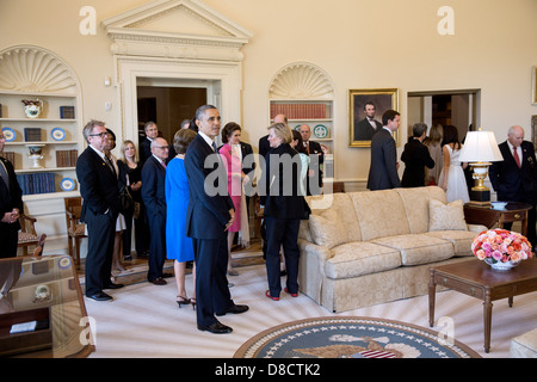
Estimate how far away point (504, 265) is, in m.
3.770
